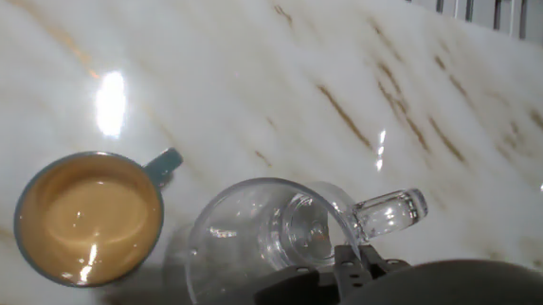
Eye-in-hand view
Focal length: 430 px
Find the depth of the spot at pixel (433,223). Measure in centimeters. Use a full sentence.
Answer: The z-distance from the camera to the spot at pixel (433,223) is 47.5 centimeters.
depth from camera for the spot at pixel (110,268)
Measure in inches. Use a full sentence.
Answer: The z-distance from the camera to the spot at pixel (110,268) is 11.4 inches.
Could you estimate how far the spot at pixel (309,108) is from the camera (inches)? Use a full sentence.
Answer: The spot at pixel (309,108) has a depth from the camera of 17.0 inches.
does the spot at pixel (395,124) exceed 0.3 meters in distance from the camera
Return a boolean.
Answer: True
